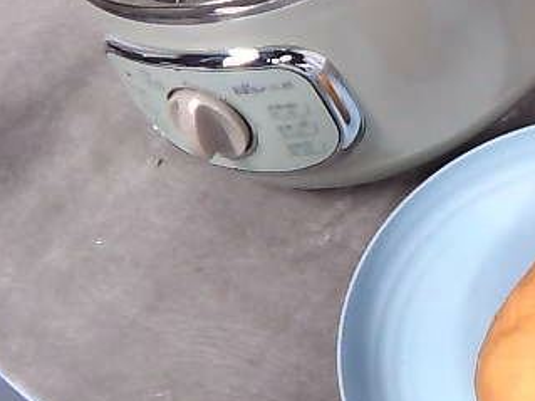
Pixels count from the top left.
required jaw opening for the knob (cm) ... 3.9
